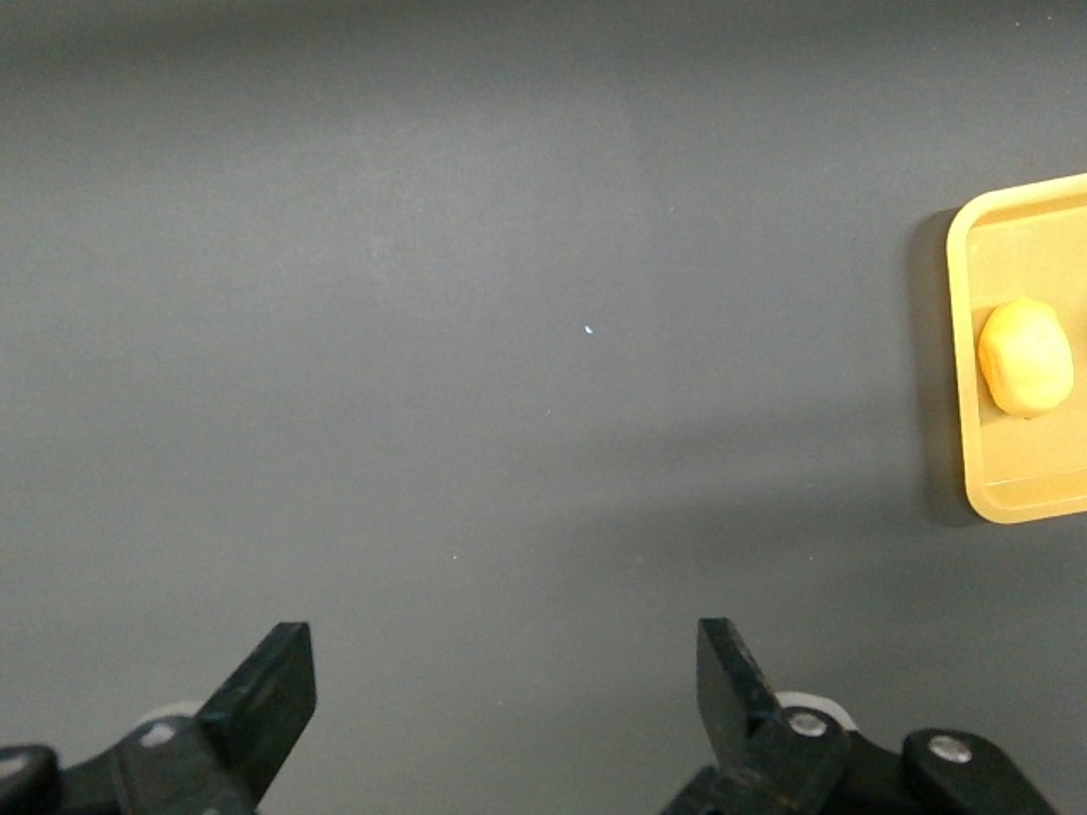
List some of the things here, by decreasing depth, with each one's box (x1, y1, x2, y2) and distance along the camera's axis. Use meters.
1. yellow tray: [948, 175, 1087, 523]; 0.515 m
2. yellow lemon: [978, 299, 1073, 418]; 0.486 m

